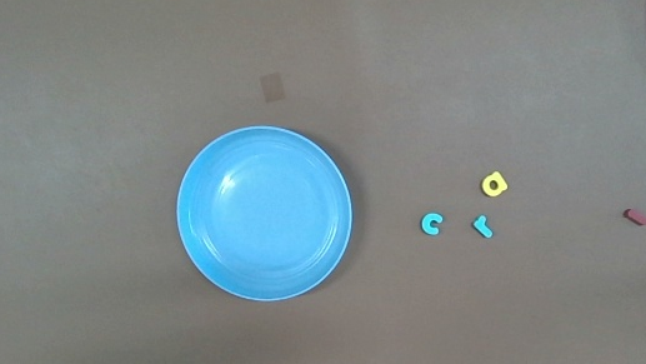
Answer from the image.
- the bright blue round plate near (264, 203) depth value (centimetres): 56.3
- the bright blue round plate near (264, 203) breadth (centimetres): 19.6
